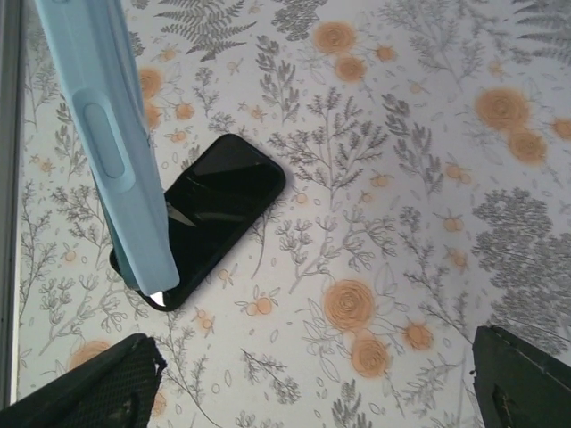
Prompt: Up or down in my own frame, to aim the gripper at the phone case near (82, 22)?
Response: up

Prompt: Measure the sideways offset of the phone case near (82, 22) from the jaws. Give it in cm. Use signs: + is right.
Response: -5.5

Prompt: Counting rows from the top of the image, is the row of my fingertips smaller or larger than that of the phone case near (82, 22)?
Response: larger

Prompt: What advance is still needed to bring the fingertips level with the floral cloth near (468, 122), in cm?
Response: 27.2

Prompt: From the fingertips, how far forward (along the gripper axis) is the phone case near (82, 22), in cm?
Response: 2.4

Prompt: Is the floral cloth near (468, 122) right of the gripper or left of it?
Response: right

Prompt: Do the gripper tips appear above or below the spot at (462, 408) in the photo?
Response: above

